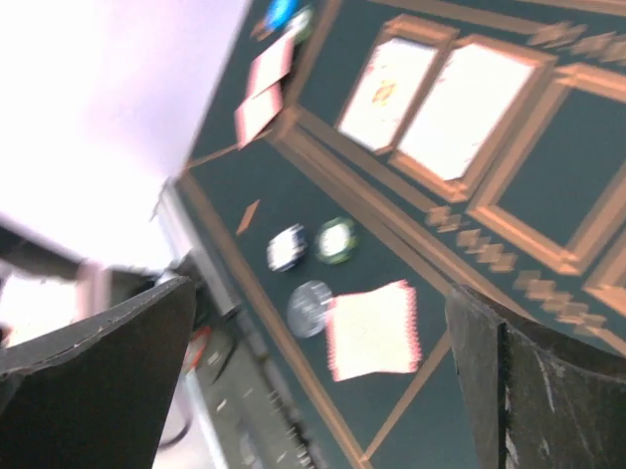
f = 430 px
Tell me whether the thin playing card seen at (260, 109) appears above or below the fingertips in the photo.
above

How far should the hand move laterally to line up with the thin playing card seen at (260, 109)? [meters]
left: 0.093 m

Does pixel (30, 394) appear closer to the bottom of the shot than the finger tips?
yes

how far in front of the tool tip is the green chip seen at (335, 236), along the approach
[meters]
~0.169 m

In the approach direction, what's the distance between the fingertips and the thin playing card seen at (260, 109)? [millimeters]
~396 mm

